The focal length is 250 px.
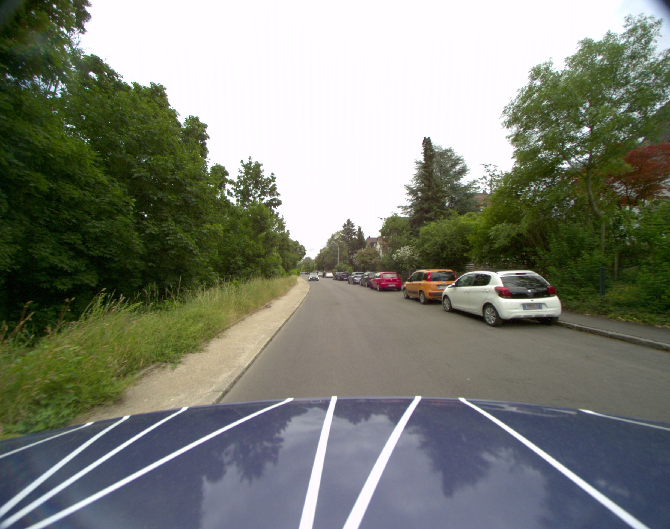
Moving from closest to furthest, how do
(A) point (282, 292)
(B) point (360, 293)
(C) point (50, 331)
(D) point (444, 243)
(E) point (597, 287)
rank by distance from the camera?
1. (C) point (50, 331)
2. (E) point (597, 287)
3. (A) point (282, 292)
4. (D) point (444, 243)
5. (B) point (360, 293)

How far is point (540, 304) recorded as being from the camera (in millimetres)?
5991

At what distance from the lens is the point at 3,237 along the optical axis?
474 cm

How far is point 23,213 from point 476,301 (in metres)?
11.7

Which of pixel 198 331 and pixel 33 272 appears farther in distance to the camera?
pixel 33 272

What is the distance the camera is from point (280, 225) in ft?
203

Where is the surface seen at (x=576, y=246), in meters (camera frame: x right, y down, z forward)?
(8.26, -0.59, 8.55)

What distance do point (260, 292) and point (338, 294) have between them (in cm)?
701

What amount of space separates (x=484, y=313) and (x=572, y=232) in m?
5.57

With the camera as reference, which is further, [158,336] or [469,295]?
[469,295]

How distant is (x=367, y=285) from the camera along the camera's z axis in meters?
23.3

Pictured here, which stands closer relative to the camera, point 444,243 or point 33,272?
point 33,272

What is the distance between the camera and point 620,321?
6.26m

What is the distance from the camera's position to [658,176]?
1159cm

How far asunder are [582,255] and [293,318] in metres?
10.1

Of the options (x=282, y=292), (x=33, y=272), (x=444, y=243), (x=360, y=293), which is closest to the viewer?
(x=33, y=272)

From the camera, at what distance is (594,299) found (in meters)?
7.75

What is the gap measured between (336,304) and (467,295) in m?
6.26

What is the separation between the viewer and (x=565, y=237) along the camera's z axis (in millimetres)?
10248

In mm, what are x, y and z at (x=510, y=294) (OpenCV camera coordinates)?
(4261, 748, 6032)

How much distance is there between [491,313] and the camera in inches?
249

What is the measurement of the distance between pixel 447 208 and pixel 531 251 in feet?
52.2

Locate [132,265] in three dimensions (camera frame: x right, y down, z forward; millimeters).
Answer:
(-6904, 61, 8448)
